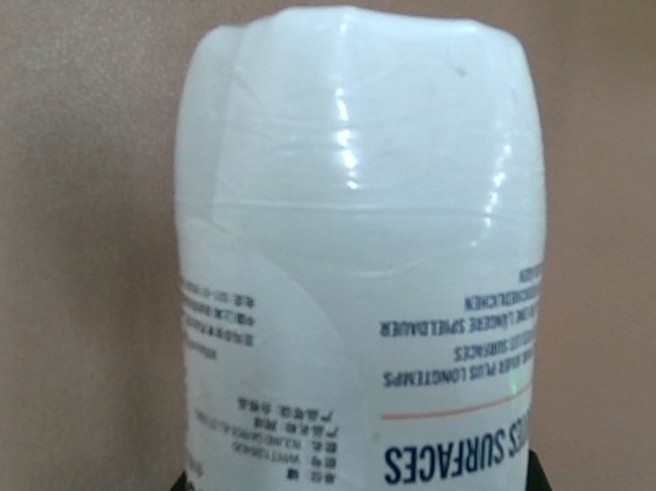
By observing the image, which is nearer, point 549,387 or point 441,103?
point 441,103

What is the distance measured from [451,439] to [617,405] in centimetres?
12.8

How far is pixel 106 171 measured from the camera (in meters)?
0.167

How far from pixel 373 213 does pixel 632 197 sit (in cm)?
13.3

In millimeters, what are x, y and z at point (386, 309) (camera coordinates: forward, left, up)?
(103, -10, -11)

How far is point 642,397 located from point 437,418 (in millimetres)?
139

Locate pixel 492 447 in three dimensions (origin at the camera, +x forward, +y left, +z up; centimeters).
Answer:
(11.1, -3.0, -3.7)

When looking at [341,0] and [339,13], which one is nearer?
[339,13]

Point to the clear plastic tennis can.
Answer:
[354,325]

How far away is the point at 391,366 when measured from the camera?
10.4 cm

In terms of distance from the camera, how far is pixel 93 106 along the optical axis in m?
0.165

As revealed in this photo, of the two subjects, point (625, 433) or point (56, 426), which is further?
point (625, 433)

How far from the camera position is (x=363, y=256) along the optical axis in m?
0.103

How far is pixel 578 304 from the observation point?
198 mm

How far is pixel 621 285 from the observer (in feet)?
0.656

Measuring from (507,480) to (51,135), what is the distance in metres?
0.133

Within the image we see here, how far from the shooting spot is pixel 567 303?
0.197m

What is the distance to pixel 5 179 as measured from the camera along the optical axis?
16.3 cm
